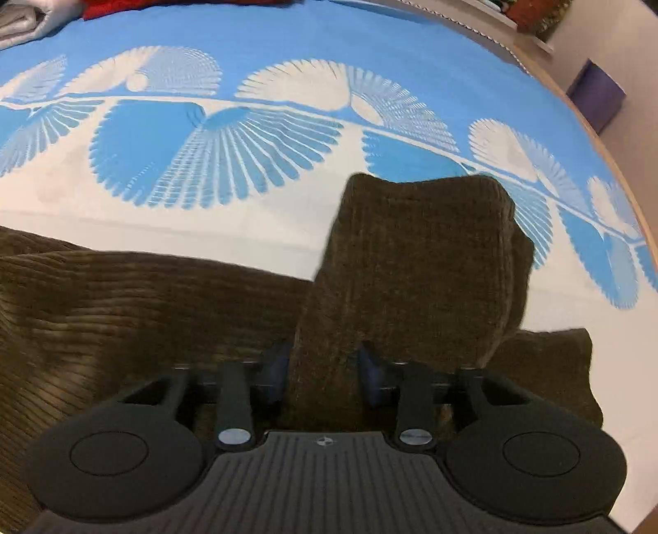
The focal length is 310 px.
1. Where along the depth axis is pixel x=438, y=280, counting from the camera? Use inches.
I'd say 5.9 in.
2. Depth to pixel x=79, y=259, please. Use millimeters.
I'd estimate 143 mm.
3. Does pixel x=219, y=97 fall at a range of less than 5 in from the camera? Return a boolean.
false
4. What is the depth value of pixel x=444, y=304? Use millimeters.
The camera is 146 mm from pixel x=444, y=304.
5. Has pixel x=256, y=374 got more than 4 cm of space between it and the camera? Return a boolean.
true
